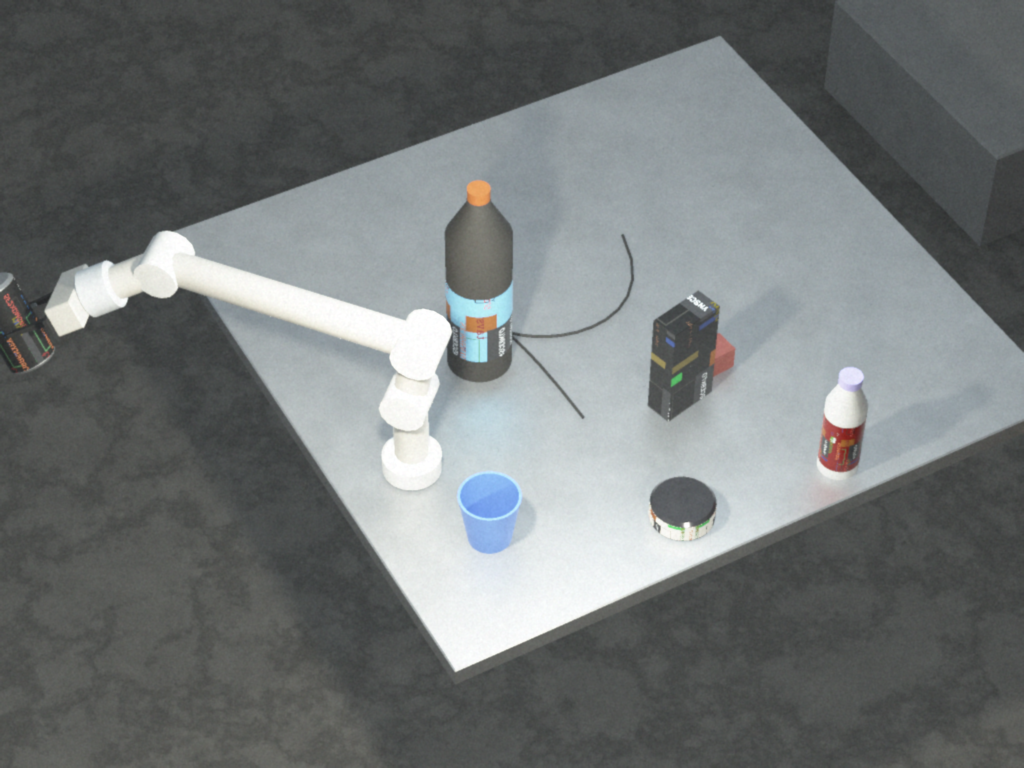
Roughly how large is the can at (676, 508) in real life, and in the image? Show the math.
True size ~ 8.3 cm
Edge pixels: (649, 508), (715, 508)
Size in pixels = 715 - 649 = 66 px
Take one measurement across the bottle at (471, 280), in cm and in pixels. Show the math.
True size ~ 8.7 cm
Edge pixels: (445, 280), (512, 280)
Size in pixels = 512 - 445 = 67 px
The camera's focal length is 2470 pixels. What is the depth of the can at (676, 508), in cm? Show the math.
Depth = focal length * true size / size in pixels = 2470 * 8.3 / 66 = 310.6 cm
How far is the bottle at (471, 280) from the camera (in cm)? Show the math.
Depth = focal length * true size / size in pixels = 2470 * 8.7 / 67 = 320.7 cm
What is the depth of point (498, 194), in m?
3.563
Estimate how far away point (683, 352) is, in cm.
318.3
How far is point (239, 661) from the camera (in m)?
3.823
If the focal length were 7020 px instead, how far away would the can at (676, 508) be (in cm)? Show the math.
Depth = focal length * true size / size in pixels = 7020 * 8.3 / 66 = 882.8 cm
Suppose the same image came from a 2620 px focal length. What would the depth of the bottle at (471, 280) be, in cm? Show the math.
Depth = focal length * true size / size in pixels = 2620 * 8.7 / 67 = 340.2 cm
